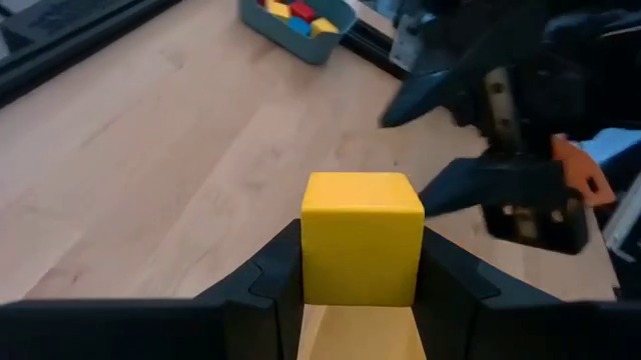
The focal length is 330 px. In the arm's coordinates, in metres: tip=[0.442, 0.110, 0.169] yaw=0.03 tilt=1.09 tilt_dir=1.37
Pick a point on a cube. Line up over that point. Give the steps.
Cube: pixel (361, 236)
Where the gripper would land: (353, 240)
Error right in the picture ~ -0.011 m, after correcting for the viewing angle (in raw pixels, the point is right of the landing spot)
Error up in the picture ~ -0.015 m
Picture right, in the arm's axes = (cos(yaw), sin(yaw)) = (cos(0.03), sin(0.03)) = (1.000, 0.030)
Picture up, in the arm's axes = (-sin(yaw), cos(yaw)) = (-0.030, 1.000)
Move = error right * picture right + error up * picture up = -0.011 * (1.000, 0.030) + (-0.015) * (-0.030, 1.000) = (-0.011, -0.015) m
Target = tip + move = (0.442, 0.110) + (-0.011, -0.015) = (0.431, 0.095) m
Length of the move = sqrt((-0.011)**2 + (-0.015)**2) = 0.019 m
Lined up to begin with (within 0.02 m)? 0.019 < 0.02, so yes
